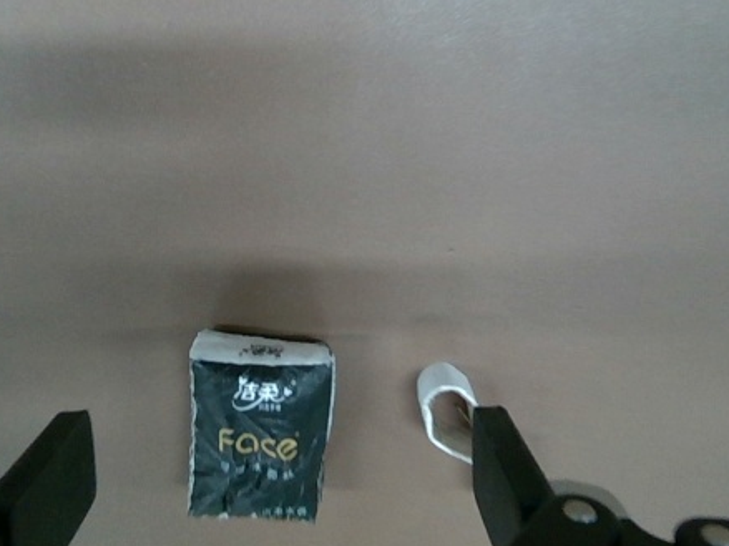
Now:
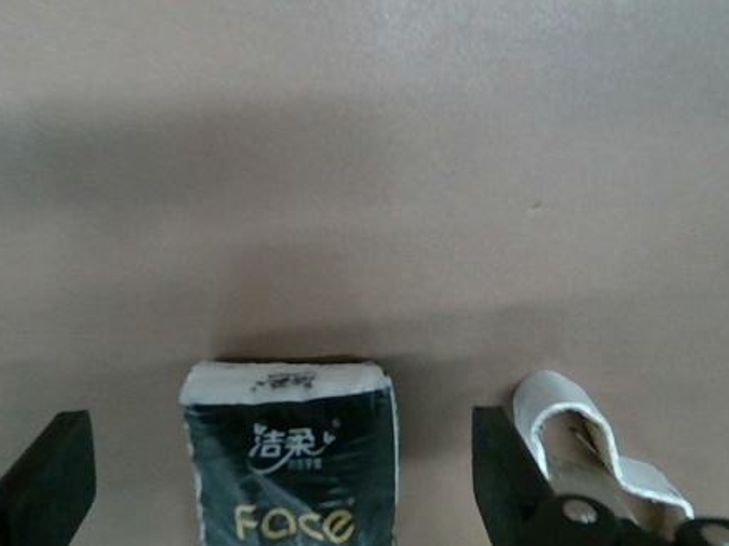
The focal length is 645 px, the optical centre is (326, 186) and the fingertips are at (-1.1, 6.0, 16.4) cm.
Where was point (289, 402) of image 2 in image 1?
[264, 365]
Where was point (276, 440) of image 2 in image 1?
[252, 389]
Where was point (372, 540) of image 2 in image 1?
[308, 461]
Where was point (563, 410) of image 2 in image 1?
[448, 391]
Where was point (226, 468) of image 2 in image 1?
[216, 403]
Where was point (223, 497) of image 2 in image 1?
[211, 422]
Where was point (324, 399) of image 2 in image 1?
[288, 366]
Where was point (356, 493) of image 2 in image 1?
[301, 429]
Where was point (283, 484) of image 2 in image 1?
[254, 418]
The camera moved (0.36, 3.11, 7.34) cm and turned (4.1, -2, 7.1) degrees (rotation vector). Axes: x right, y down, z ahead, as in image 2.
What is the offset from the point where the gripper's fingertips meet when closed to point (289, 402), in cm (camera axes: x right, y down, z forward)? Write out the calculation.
In image 1: (264, 365)
Lens distortion: small
With the camera's turn undone = (264, 365) rotated by (-4.1, 2, -7.1) degrees = (311, 420)
Shift in x = 311 - 289 = 22 px
Pixels from centre = 311 - 326 = -15 px
Depth = (focal length * move right - pixels from centre * move ahead) / shift = (645 * 0.36 - (-15) * 7.34) / 22 = (232.2 - (-110.1)) / 22 = 342.3 / 22 = 15.6 cm
Right of the camera = (x - centre x) * depth / focal length = (289 - 326) * 15.6 / 645 = -0.9 cm
Down from the camera = (y - centre y) * depth / focal length = (402 - 186) * 15.6 / 645 = 5.2 cm
From the fingertips = (right, down, depth) - fingertips = (-0.9, 5.2, 15.6) - (-1.1, 6.0, 16.4) = (0.2, -0.8, -0.8) cm
Is that point where the fingertips would close? yes
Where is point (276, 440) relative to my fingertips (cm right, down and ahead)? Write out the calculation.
In image 1: (252, 389)
Lens distortion: small
With the camera's turn undone = (252, 389) rotated by (-4.1, 2, -7.1) degrees = (302, 447)
Shift in x = 302 - 276 = 26 px
Pixels from centre = 302 - 326 = -24 px
Depth = (focal length * move right - pixels from centre * move ahead) / shift = (645 * 0.36 - (-24) * 7.34) / 26 = (232.2 - (-176.16)) / 26 = 408.36 / 26 = 15.7 cm
Right of the camera = (x - centre x) * depth / focal length = (276 - 326) * 15.7 / 645 = -1.2 cm
Down from the camera = (y - centre y) * depth / focal length = (440 - 186) * 15.7 / 645 = 6.2 cm
From the fingertips = (right, down, depth) - fingertips = (-1.2, 6.2, 15.7) - (-1.1, 6.0, 16.4) = (-0.1, 0.2, -0.7) cm
Is that point where the fingertips would close? yes
